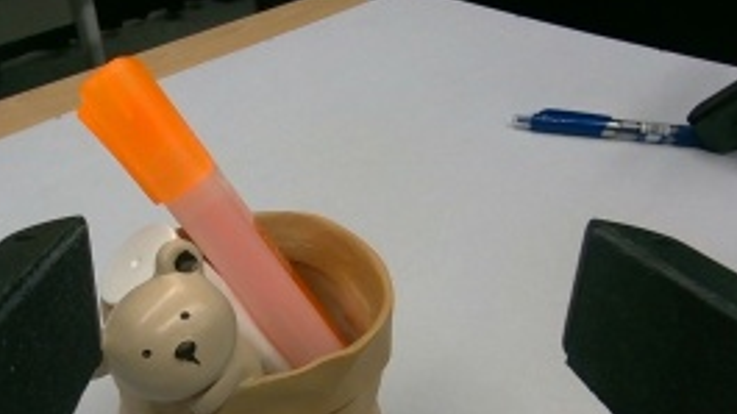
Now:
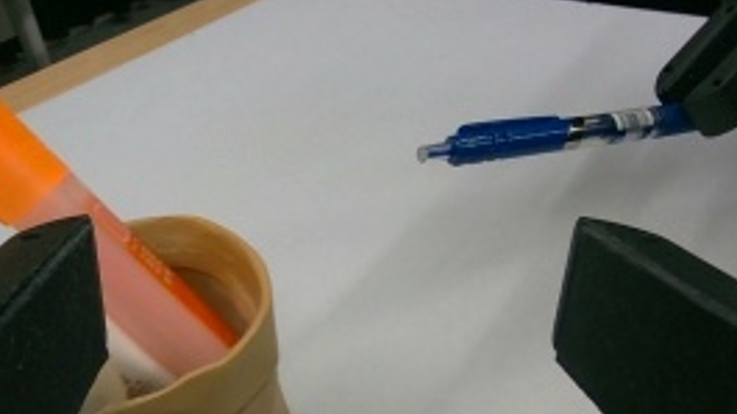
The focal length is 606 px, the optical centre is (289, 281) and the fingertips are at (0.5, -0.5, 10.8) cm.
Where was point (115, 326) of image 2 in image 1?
[243, 310]
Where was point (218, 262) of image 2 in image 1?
[333, 259]
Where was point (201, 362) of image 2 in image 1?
[325, 349]
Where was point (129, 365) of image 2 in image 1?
[256, 346]
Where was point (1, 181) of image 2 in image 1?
[163, 165]
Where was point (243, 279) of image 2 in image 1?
[356, 277]
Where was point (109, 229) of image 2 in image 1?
[247, 218]
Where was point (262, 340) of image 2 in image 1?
[383, 334]
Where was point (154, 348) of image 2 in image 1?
[273, 334]
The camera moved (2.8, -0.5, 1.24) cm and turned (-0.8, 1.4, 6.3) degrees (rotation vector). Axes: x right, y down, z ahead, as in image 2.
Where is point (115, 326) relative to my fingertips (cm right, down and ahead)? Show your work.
Match in image 1: (243, 310)
Lens distortion: small
With the camera's turn undone = (243, 310) rotated by (0.8, -1.4, -6.3) degrees = (231, 307)
Shift in x = 231 - 115 = 116 px
Pixels from centre = 231 - 289 = -58 px
Depth = (focal length * move right - pixels from centre * move ahead) / shift = (606 * 2.8 - (-58) * 1.24) / 116 = (1696.8 - (-71.92)) / 116 = 1768.72 / 116 = 15.2 cm
Right of the camera = (x - centre x) * depth / focal length = (115 - 289) * 15.2 / 606 = -4.4 cm
Down from the camera = (y - centre y) * depth / focal length = (326 - 281) * 15.2 / 606 = 1.1 cm
Offset = (right, down, depth) - fingertips = (-4.4, 1.1, 15.2) - (0.5, -0.5, 10.8) = (-4.9, 1.6, 4.4) cm
If I closed now, would that point be between the fingertips? no
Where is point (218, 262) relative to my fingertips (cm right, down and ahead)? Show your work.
Match in image 1: (333, 259)
Lens distortion: small
With the camera's turn undone = (333, 259) rotated by (0.8, -1.4, -6.3) degrees = (315, 247)
Shift in x = 315 - 218 = 97 px
Pixels from centre = 315 - 289 = 26 px
Depth = (focal length * move right - pixels from centre * move ahead) / shift = (606 * 2.8 - 26 * 1.24) / 97 = (1696.8 - 32.24) / 97 = 1664.56 / 97 = 17.2 cm
Right of the camera = (x - centre x) * depth / focal length = (218 - 289) * 17.2 / 606 = -2.0 cm
Down from the camera = (y - centre y) * depth / focal length = (262 - 281) * 17.2 / 606 = -0.5 cm
Offset = (right, down, depth) - fingertips = (-2.0, -0.5, 17.2) - (0.5, -0.5, 10.8) = (-2.5, 0.0, 6.4) cm
If I closed now, would that point be between the fingertips? no
